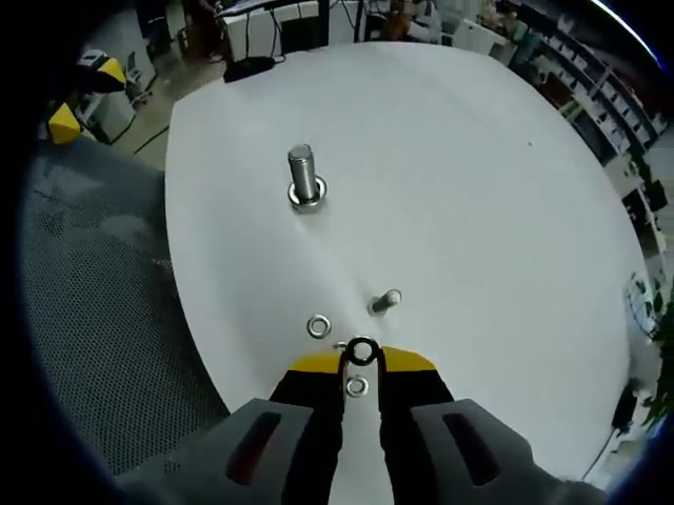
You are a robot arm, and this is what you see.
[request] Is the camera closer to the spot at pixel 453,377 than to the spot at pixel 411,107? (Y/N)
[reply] Y
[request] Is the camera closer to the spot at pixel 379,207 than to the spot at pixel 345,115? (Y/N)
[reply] Y
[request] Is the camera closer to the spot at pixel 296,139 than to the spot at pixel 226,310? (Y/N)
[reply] N
